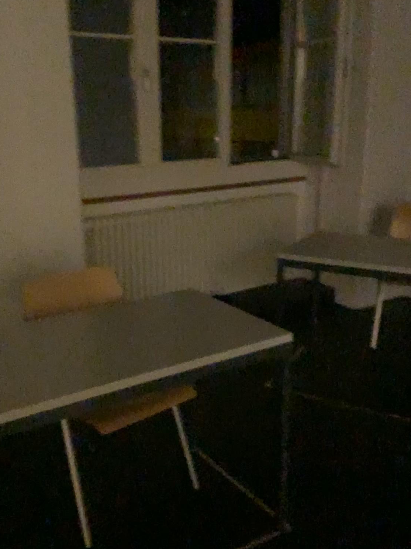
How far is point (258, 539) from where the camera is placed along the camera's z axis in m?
2.03

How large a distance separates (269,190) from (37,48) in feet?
6.75

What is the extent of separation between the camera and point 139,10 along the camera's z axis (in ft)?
11.3

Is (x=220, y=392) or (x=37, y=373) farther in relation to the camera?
(x=220, y=392)

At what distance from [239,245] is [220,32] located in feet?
4.54

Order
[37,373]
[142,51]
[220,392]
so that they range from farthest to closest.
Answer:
[142,51]
[220,392]
[37,373]

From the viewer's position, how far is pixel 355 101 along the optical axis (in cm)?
399

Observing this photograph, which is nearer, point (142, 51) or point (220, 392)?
point (220, 392)

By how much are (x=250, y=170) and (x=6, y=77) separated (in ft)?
6.49

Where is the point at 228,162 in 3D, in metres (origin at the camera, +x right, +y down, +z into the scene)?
(0.16, -0.77, 4.07)

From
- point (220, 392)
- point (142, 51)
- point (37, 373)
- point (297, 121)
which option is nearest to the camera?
point (37, 373)

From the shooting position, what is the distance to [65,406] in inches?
60.1

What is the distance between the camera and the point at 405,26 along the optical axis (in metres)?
4.00

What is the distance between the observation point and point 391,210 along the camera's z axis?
4.26m

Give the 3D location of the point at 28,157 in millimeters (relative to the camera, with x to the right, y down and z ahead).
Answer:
(-816, -542, 2713)

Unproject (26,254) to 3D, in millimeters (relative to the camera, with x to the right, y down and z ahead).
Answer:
(-852, -97, 2796)

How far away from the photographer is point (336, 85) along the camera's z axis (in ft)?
13.1

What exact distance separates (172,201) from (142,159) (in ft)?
1.04

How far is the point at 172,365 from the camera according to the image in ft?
5.55

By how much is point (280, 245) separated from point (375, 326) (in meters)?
0.84

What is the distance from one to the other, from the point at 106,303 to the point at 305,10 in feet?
9.44

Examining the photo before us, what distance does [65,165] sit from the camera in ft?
9.19
